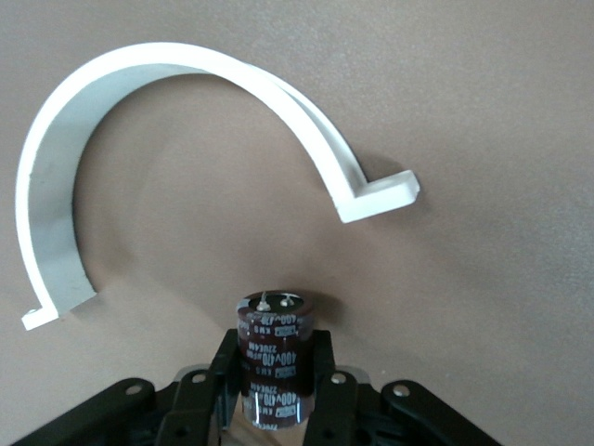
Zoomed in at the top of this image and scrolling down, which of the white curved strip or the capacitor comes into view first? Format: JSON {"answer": "the white curved strip"}
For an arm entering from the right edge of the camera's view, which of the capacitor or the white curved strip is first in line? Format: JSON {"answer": "the capacitor"}
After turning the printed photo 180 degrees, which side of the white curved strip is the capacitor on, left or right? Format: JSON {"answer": "left"}
